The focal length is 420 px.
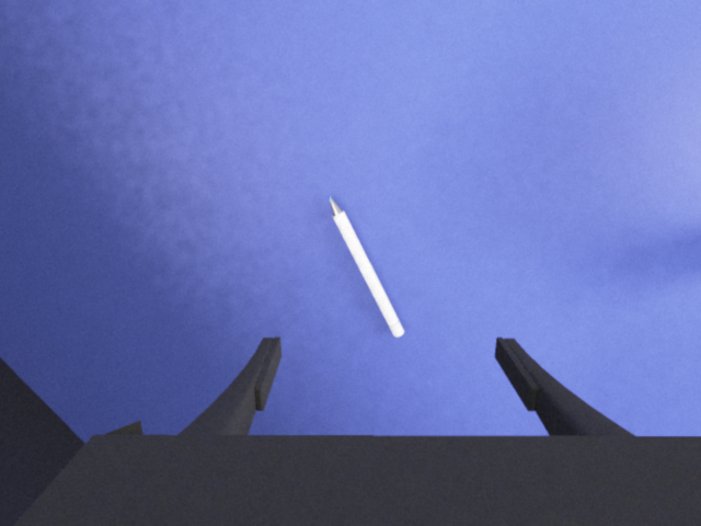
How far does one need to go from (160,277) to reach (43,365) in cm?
12.3

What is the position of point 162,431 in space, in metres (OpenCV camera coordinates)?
(-0.161, 0.144, 0.358)

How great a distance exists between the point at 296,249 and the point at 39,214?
0.185 metres

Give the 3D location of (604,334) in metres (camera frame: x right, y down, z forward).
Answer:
(0.221, 0.063, 0.359)

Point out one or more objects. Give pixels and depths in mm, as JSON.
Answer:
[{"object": "pen", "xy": [366, 269], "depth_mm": 319}]

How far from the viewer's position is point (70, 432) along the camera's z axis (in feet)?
1.146

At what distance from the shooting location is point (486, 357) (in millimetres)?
358

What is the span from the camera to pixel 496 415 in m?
0.375

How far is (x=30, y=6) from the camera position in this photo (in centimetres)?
26.6

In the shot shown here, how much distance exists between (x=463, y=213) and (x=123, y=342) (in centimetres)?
28.8

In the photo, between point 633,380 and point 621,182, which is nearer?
point 621,182

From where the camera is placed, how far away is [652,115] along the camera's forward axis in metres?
0.310

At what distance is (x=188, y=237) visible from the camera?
313 millimetres

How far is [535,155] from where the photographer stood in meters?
0.312

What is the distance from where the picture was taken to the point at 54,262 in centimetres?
31.2

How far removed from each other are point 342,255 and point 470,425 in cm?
19.9
